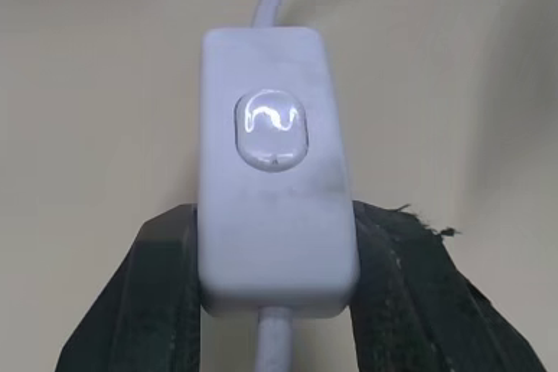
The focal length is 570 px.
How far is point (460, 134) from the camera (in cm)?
16.5
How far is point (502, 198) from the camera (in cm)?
15.0
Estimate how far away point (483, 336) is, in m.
0.063
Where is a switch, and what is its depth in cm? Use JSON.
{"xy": [274, 169], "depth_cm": 8.6}
